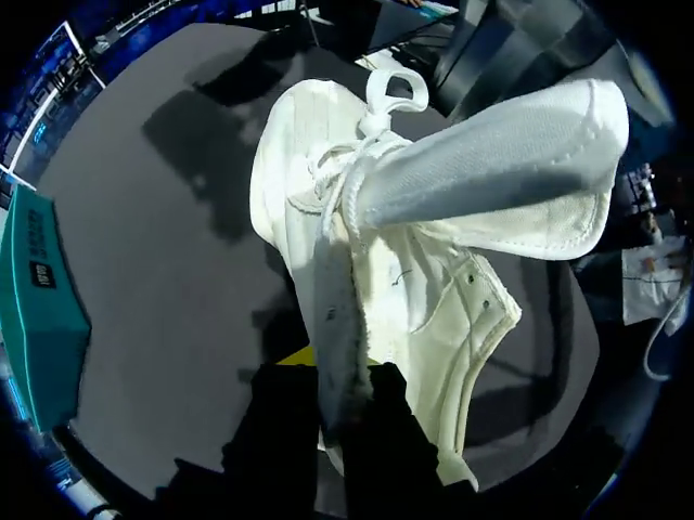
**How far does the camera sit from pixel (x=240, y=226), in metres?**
0.229 metres

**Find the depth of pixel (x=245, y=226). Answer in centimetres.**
22.9 centimetres

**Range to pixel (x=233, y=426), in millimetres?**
190 millimetres

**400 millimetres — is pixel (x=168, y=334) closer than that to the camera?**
Yep

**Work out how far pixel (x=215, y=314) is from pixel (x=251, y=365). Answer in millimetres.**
65 millimetres

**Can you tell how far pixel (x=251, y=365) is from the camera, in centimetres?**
20.7 centimetres

